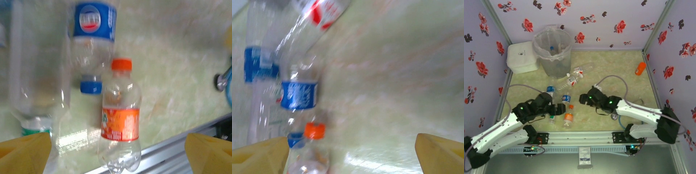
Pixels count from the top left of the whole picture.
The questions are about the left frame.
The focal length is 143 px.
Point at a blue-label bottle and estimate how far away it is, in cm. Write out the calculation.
Location: (95, 32)
Edge pixels: (72, 44), (113, 48)
Size in the image = sqrt((113 - 72)**2 + (48 - 44)**2) = 41 px
Physical size ~ 5.3 cm
Distance from the camera = focal length * physical size / size in the image = 143 * 5.3 / 41 = 18.5 cm
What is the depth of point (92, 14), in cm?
16.6
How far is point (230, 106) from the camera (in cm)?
39.1
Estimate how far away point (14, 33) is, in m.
0.181
